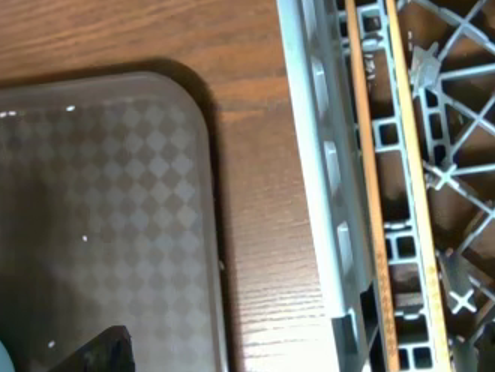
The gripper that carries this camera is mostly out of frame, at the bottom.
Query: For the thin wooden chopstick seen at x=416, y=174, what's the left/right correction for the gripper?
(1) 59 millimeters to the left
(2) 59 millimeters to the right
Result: 2
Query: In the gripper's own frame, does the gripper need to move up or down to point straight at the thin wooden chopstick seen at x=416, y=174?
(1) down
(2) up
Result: 1
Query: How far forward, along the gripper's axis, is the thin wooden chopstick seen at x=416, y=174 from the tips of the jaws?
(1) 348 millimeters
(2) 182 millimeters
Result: 2
